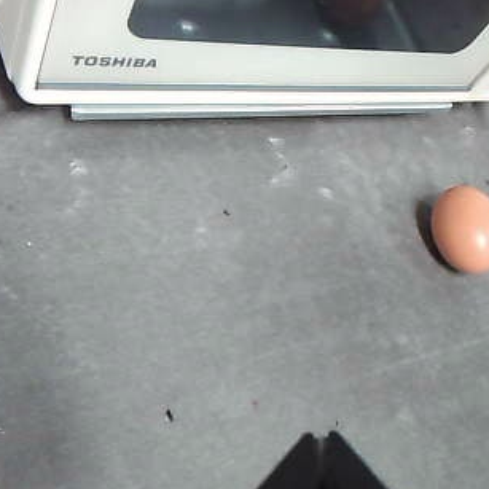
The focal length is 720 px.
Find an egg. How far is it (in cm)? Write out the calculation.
Position in the image: (469, 228)
Endpoints: (448, 189), (487, 269)
Apparent size = sqrt((487 - 448)^2 + (269 - 189)^2) = 89 px
Actual size: about 5.8 cm
Distance from the camera = focal length * actual size / apparent size = 720 * 5.8 / 89 = 46.9 cm
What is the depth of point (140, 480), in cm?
31.2
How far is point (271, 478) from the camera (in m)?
0.103
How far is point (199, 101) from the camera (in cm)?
39.0
